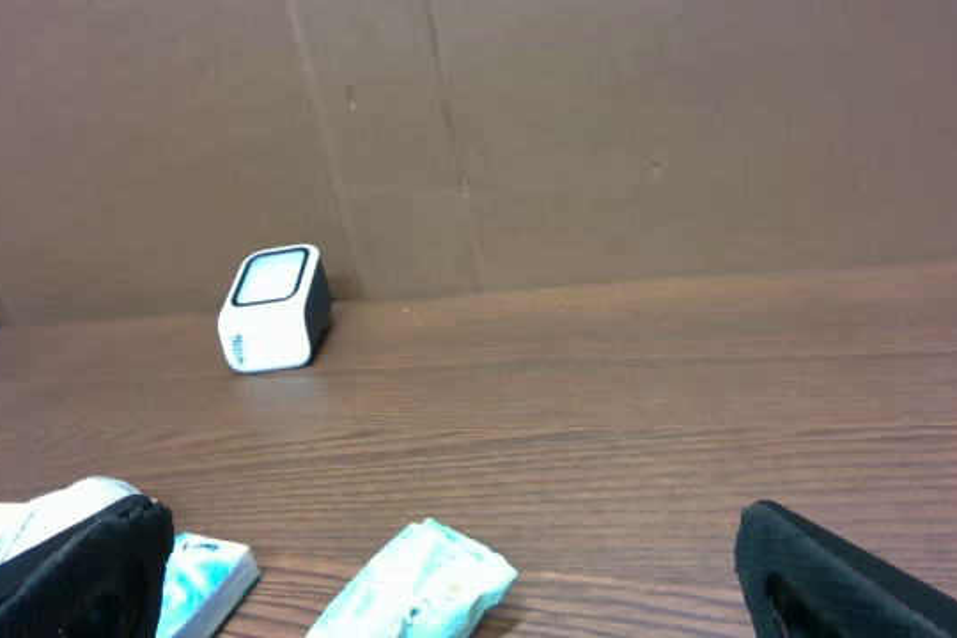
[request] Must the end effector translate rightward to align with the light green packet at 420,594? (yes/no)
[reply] no
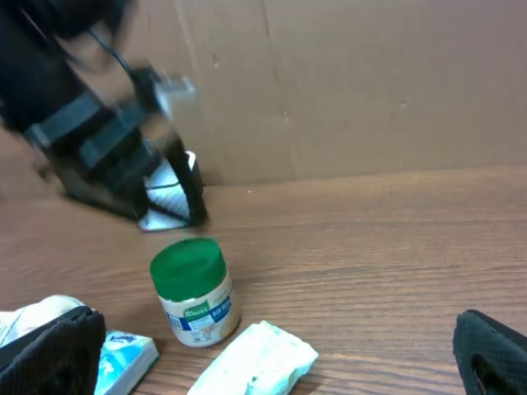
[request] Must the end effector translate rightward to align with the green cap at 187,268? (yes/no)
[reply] no
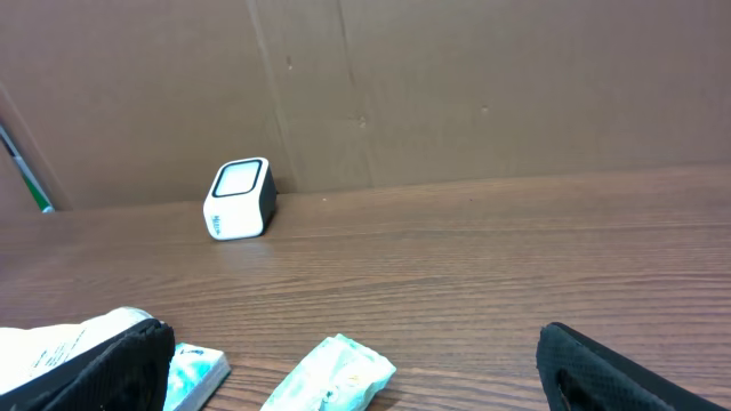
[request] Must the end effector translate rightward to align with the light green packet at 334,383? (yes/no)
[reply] no
